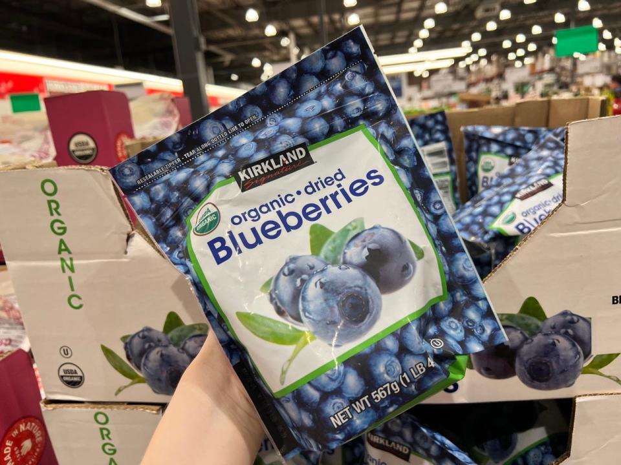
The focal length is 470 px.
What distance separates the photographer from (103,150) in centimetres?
145

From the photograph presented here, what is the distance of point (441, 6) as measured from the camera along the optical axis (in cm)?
777

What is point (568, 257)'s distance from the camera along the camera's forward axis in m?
0.54

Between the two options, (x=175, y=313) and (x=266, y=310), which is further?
(x=175, y=313)

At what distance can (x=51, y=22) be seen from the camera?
834 cm

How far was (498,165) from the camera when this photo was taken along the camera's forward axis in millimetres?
975

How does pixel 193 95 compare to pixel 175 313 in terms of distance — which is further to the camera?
pixel 193 95

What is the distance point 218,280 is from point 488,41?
50.9 feet

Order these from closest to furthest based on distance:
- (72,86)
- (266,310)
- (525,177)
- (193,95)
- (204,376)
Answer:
(266,310) < (204,376) < (525,177) < (193,95) < (72,86)

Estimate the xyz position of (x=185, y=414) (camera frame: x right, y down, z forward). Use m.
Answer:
(-0.15, 0.21, 0.55)

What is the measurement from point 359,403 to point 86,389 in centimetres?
45

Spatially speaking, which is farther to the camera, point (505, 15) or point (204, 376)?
point (505, 15)

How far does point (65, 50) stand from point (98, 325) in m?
10.9

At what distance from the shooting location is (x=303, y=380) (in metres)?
0.46

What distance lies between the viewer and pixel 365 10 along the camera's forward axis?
34.1 feet

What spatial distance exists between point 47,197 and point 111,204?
0.09 metres

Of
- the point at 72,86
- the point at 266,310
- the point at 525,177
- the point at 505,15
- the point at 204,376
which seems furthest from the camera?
the point at 505,15

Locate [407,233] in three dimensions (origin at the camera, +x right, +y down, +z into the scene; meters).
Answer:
(0.10, 0.00, 0.49)

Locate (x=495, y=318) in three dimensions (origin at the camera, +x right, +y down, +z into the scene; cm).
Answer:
(20, 9, 50)

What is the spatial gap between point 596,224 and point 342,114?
0.32 m

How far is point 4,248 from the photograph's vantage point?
0.65m

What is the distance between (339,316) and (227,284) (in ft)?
0.39

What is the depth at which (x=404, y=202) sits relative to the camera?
1.64ft
